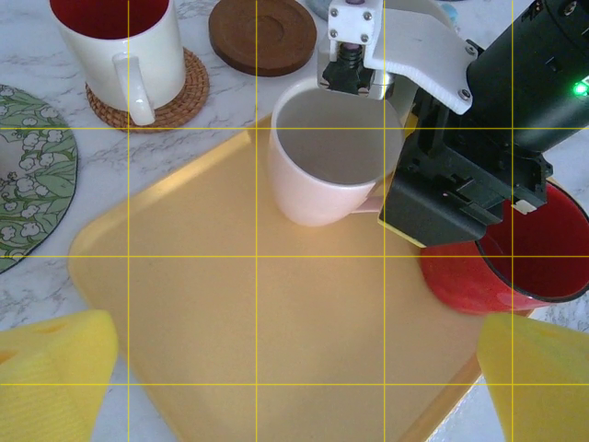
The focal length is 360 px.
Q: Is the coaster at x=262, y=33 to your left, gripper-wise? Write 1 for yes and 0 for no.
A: 1
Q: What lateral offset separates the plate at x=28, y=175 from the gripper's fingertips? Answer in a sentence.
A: My estimate is 21.4 centimeters left.
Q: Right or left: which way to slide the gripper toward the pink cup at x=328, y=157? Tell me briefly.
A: Right, judging by the image.
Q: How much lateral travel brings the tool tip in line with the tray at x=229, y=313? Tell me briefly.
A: Should be 5.0 centimeters left.
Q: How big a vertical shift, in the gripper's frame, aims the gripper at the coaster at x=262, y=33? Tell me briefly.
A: Target offset 5.8 centimeters up.
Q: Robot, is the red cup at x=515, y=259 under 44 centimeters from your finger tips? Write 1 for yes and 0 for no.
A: 1
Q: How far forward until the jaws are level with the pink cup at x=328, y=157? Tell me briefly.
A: 19.5 centimeters forward.
